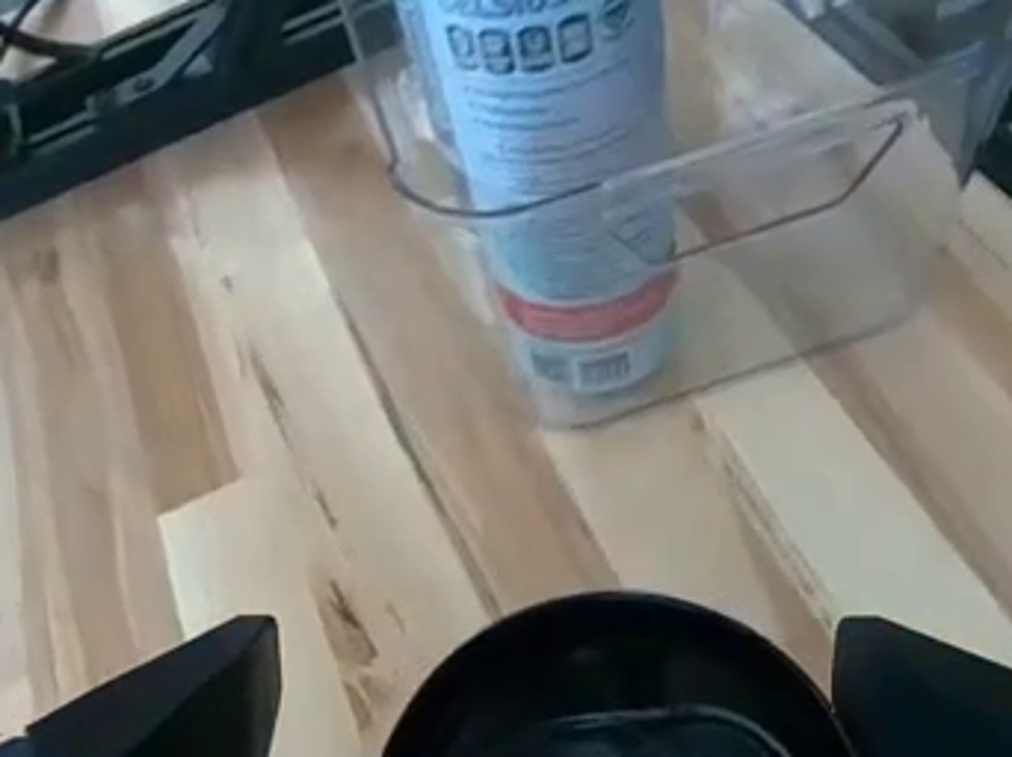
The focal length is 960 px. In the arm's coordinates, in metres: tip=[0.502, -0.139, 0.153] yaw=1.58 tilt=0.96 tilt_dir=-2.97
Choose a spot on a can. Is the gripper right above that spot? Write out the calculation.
Can: at (540, 39)
Going straight down, the gripper lands at: (578, 679)
Error right in the image ~ -0.001 m
Error up in the image ~ 0.150 m
Image right, in the arm's axes = (cos(yaw), sin(yaw)) = (cos(1.58), sin(1.58)) = (-0.009, 1.000)
Image up, in the arm's axes = (-sin(yaw), cos(yaw)) = (-1.000, -0.009)
Move = error right * image right + error up * image up = -0.001 * (-0.009, 1.000) + 0.150 * (-1.000, -0.009) = (-0.150, -0.002) m
Target = tip + move = (0.502, -0.139) + (-0.150, -0.002) = (0.352, -0.141) m
Distance to move = sqrt((-0.150)**2 + (-0.002)**2) = 0.150 m
Lined up (within 0.02 m)? 0.150 >= 0.02, so no
